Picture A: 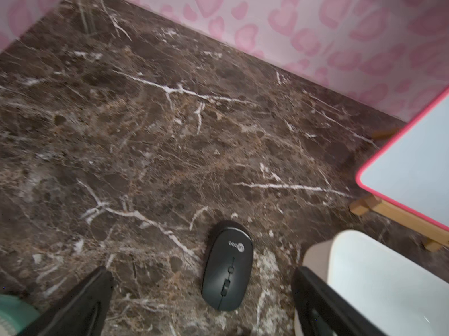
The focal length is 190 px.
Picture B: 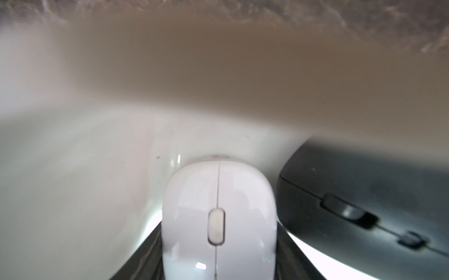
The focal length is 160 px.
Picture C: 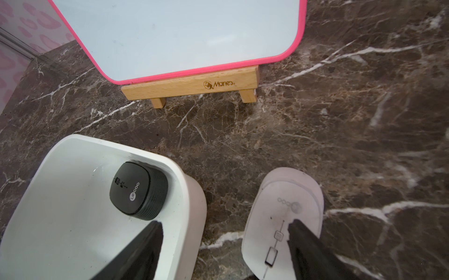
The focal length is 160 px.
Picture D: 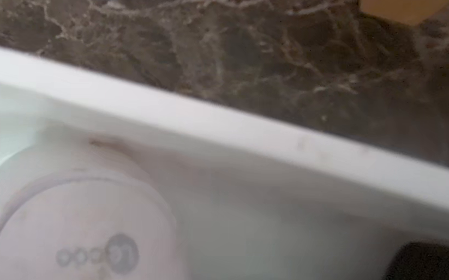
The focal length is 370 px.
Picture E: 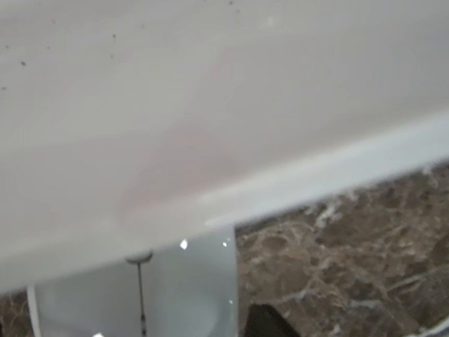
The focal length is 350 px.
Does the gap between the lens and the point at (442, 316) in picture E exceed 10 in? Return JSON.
{"estimate": false}
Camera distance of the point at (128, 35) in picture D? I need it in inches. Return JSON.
{"estimate_in": 4.9}
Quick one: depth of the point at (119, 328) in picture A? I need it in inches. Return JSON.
{"estimate_in": 7.4}
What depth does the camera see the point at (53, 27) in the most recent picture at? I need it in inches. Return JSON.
{"estimate_in": 3.2}
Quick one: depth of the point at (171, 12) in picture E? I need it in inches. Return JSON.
{"estimate_in": 3.5}
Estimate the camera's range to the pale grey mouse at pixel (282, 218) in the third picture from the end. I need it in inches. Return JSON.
{"estimate_in": 5.3}
